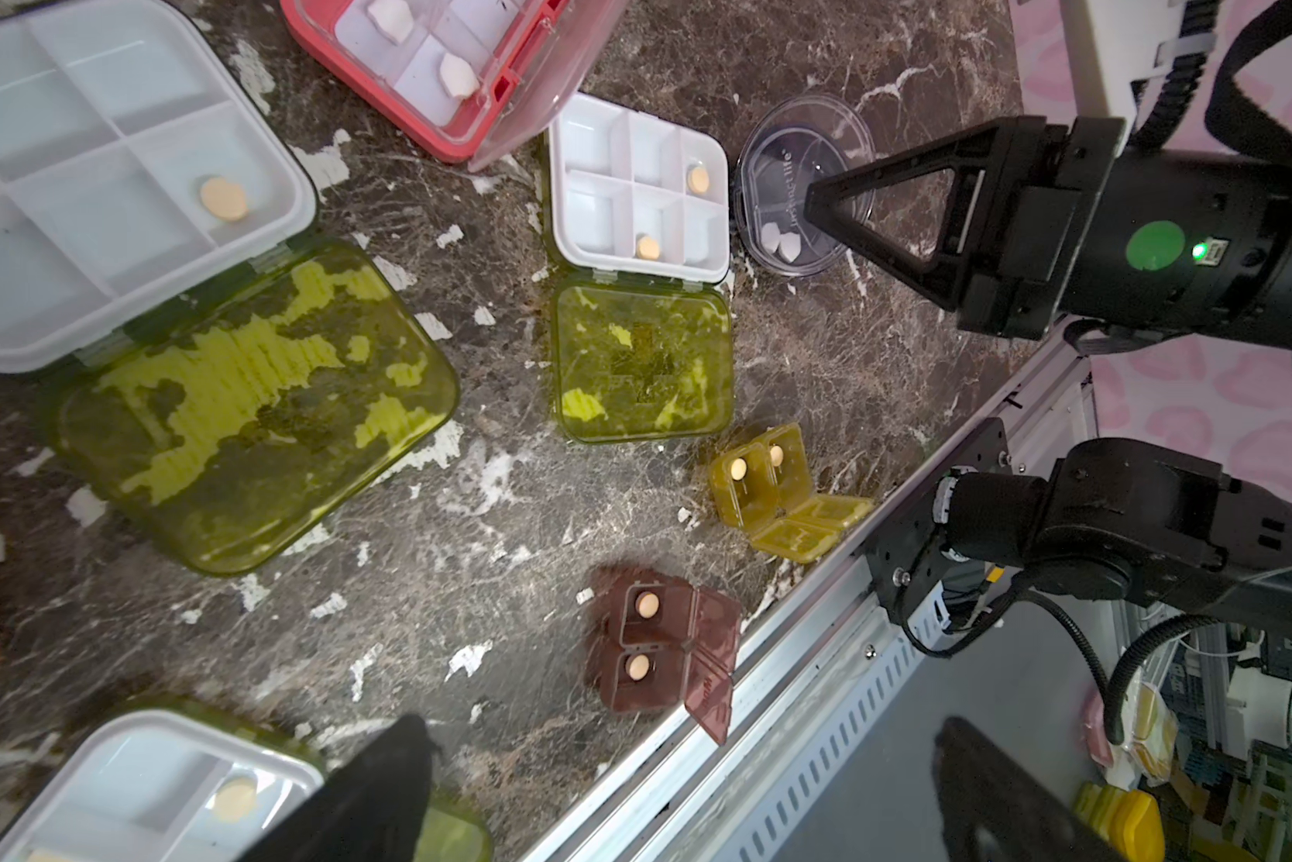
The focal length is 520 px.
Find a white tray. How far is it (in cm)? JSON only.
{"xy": [622, 156], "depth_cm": 22.9}
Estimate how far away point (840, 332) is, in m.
0.342
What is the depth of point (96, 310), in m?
0.141
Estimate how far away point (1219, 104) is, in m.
0.168
